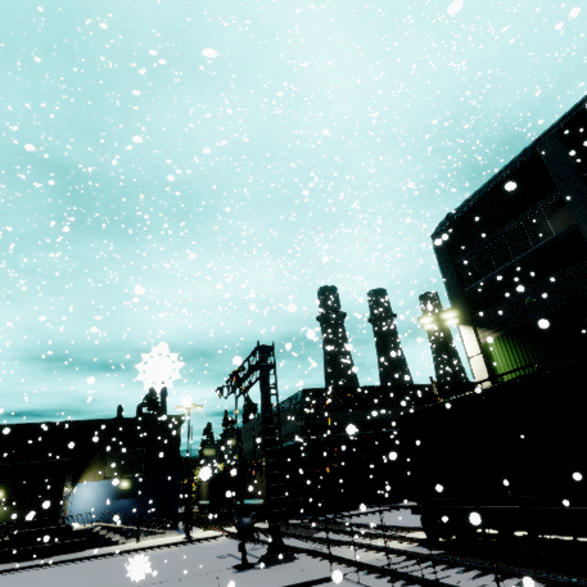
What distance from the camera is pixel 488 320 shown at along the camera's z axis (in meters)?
21.0

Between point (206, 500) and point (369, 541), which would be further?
point (206, 500)

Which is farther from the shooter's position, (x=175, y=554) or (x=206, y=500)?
(x=206, y=500)

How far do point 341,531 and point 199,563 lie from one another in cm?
820

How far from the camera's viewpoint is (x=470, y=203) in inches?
860

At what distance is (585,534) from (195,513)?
236ft

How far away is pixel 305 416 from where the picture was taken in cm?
3904

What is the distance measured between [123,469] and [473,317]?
39.3 meters

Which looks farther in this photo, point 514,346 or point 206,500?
point 206,500

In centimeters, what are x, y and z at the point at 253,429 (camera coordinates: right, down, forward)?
(-550, 1848, 5986)

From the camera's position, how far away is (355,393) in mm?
44957

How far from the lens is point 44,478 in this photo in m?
35.6

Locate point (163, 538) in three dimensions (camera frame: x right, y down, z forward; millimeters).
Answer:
(-10229, 19072, 35103)

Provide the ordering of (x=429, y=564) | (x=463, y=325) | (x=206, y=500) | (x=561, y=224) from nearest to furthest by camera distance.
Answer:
1. (x=429, y=564)
2. (x=561, y=224)
3. (x=463, y=325)
4. (x=206, y=500)

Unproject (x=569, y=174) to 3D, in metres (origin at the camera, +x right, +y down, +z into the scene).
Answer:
(11.59, -5.06, 16.65)

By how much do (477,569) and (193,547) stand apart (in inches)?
872

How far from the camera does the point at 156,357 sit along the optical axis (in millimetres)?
1807

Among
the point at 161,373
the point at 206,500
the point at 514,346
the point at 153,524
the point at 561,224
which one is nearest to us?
the point at 161,373

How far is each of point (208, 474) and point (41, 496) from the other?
3849cm

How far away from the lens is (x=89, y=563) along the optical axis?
1112 inches

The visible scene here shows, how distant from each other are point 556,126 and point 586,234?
5702 mm

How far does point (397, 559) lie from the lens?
52.9 feet

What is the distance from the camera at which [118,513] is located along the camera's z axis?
134ft
